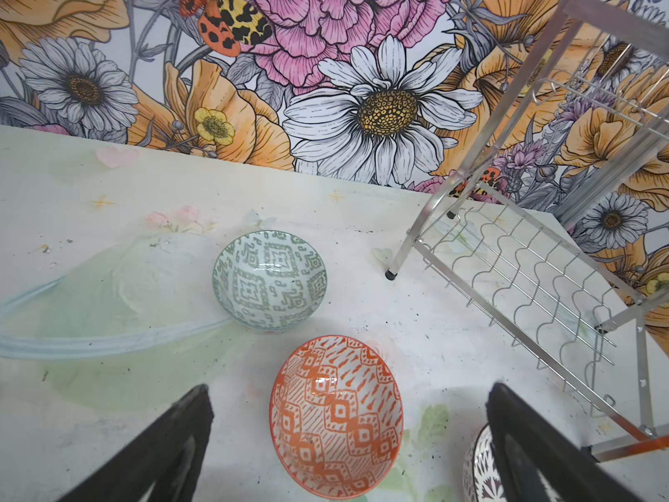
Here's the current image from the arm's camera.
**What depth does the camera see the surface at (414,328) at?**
37.8 centimetres.

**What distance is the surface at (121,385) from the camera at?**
26.8 centimetres.

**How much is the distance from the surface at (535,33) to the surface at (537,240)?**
36.8 centimetres.

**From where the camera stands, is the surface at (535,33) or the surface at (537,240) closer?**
The surface at (535,33).

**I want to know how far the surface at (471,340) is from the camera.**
38.8 centimetres.

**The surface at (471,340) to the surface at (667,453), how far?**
28.8 centimetres.

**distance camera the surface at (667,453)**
35.9 centimetres.

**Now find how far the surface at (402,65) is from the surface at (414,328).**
36.9 centimetres.

